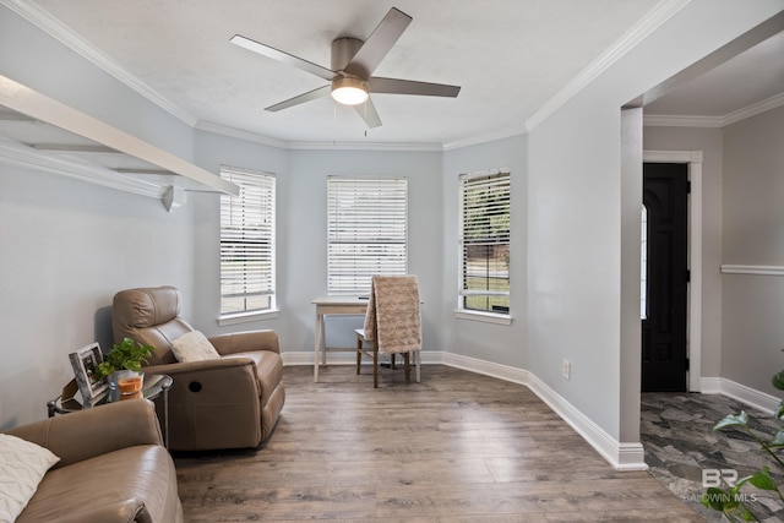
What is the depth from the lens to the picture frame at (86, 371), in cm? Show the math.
Edges: (83, 347), (98, 404)
True span parallel to the image plane ≈ 30.1 cm
Apparent span = √((98 − 83)² + (404 − 347)²) = 59 px
Focal length ≈ 390 px
Depth = focal length × true span ÷ apparent span = 390 × 30.1 ÷ 59 = 199.0 cm
